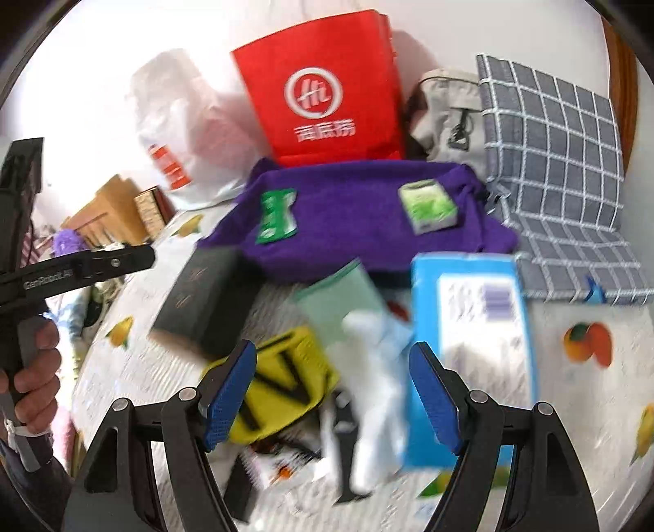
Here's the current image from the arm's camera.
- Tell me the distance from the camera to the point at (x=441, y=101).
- The camera is 269 millimetres from the point at (x=441, y=101).
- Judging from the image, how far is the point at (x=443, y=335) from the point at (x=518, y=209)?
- 230 millimetres
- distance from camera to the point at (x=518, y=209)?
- Around 248 millimetres.
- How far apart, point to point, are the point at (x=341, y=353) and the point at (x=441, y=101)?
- It's about 354 millimetres.
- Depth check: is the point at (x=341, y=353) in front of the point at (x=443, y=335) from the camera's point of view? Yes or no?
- no
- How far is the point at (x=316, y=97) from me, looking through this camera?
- I'd say 299 millimetres.
